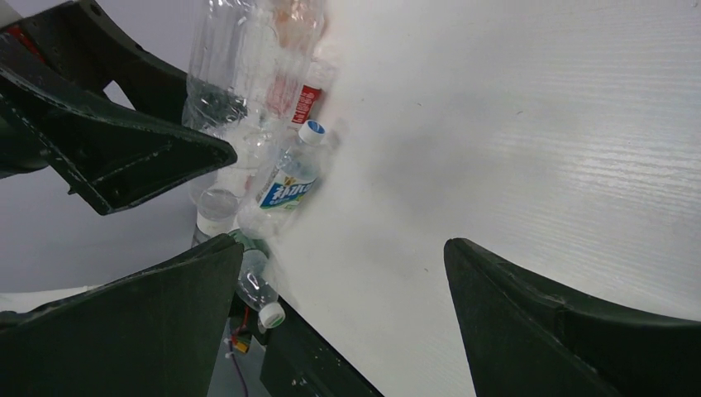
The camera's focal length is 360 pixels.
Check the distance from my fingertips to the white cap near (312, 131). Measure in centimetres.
The gap between the jaw tips and the white cap near (312, 131) is about 31.4 cm.

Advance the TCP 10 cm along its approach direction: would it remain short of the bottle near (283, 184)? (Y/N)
Y

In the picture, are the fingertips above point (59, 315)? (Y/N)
Y.

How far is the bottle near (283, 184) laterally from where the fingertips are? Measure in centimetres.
The off-center distance of the bottle near (283, 184) from the gripper centerline is 8.1 cm left.

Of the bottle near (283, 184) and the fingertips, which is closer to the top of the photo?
The bottle near (283, 184) is closer to the top edge than the fingertips.

